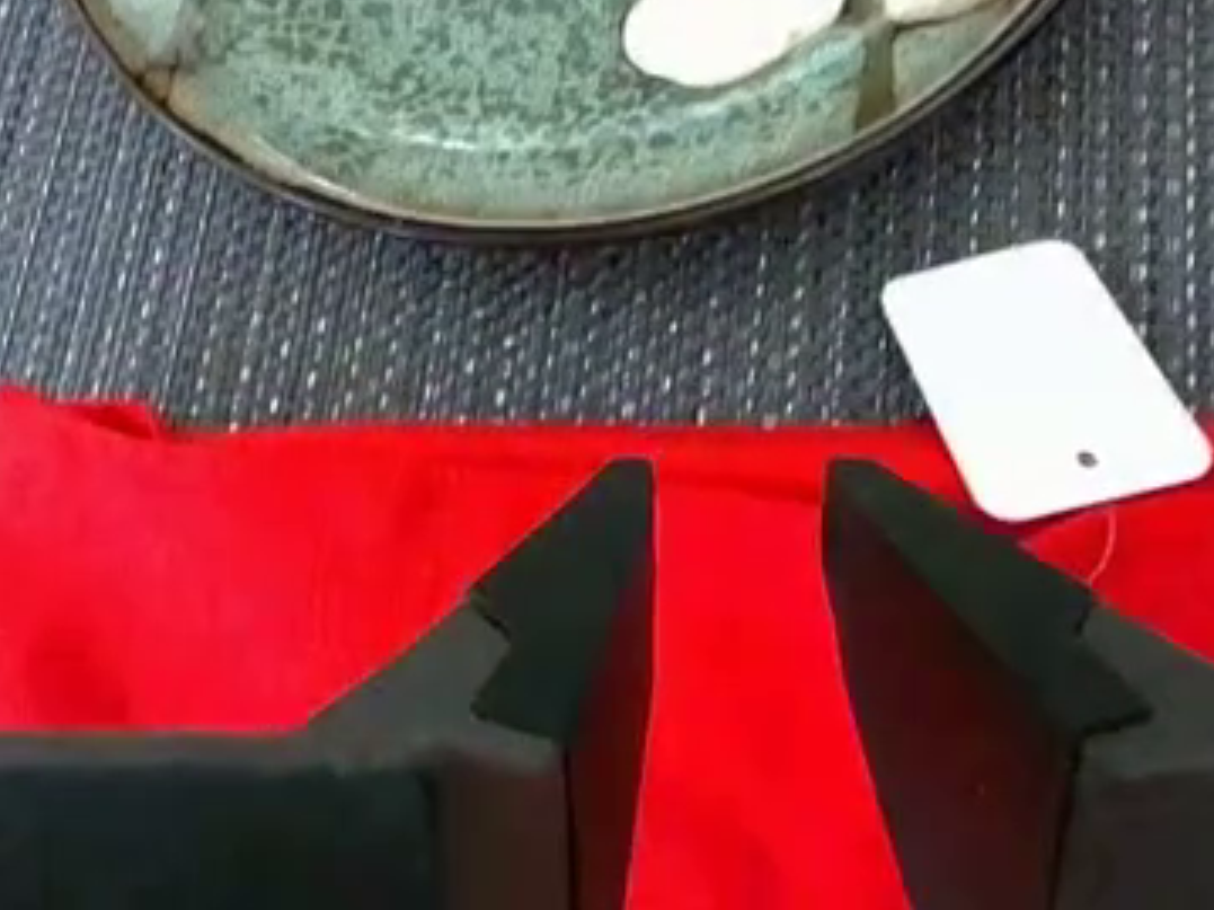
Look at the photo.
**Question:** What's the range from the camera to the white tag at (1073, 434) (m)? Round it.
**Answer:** 0.16 m

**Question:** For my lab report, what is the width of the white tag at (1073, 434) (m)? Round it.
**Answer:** 0.03 m

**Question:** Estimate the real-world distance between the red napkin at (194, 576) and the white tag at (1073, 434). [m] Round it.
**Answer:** 0.14 m

